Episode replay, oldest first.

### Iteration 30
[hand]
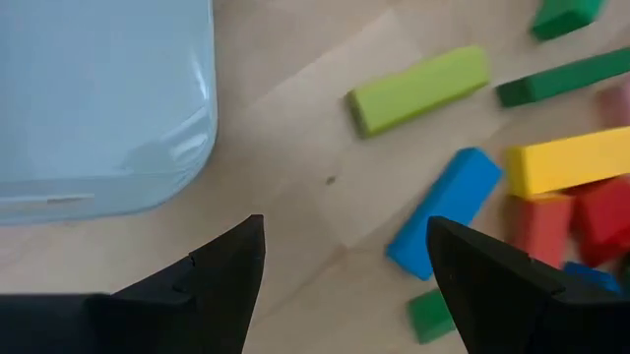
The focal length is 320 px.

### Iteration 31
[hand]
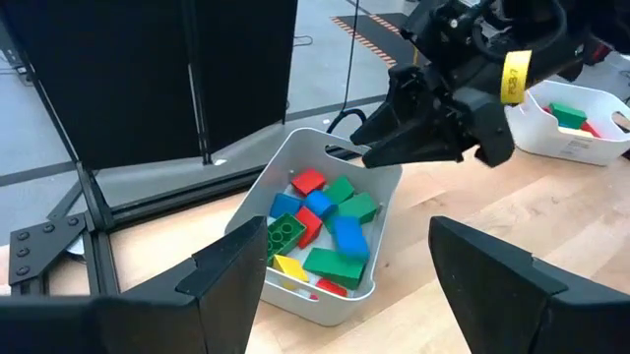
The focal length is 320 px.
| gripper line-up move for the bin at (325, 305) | left 4 mm, down 141 mm |
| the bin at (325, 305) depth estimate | 276 mm |
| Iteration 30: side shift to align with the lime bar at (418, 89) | right 42 mm |
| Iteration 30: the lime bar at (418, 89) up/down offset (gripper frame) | up 44 mm |
